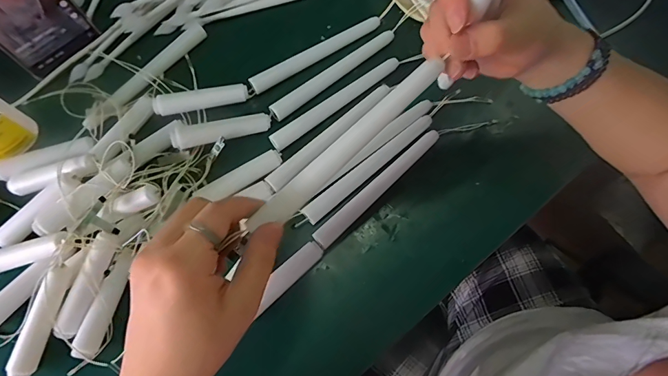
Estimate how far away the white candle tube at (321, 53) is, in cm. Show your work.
Endpoints: (250, 87), (381, 22)
True size ≈ 15.2 cm
Size in the image = √((381 − 250)² + (87 − 22)²) = 146 px
Focal length ≈ 390 px
Depth = focal length × true size ÷ size in the image = 390 × 15.2 ÷ 146 = 40.6 cm
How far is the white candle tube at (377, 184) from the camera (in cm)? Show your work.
Endpoints: (316, 243), (439, 134)
True size ≈ 15.0 cm
Size in the image = √((439 − 316)² + (243 − 134)²) = 164 px
Depth = focal length × true size ÷ size in the image = 390 × 15.0 ÷ 164 = 35.7 cm
